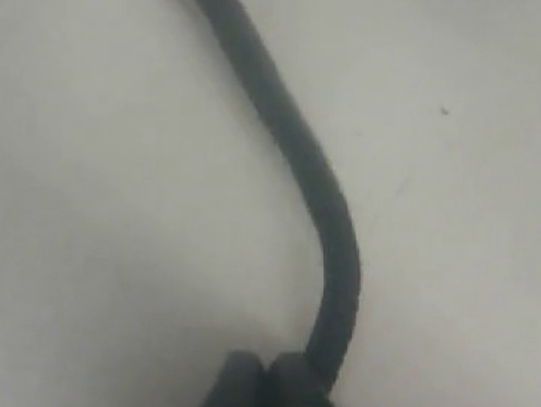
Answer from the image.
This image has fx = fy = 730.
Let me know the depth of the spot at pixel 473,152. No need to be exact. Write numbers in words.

fifteen centimetres

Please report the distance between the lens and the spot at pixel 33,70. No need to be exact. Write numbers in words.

fifteen centimetres

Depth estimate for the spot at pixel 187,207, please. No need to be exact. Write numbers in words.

fifteen centimetres

